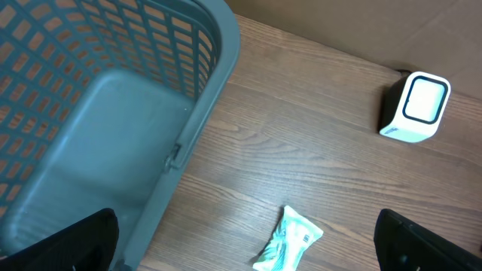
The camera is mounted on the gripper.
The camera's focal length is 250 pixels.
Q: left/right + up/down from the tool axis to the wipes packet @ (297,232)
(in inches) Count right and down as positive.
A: (3.9, 10.9)
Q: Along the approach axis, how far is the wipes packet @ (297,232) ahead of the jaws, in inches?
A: 9.7
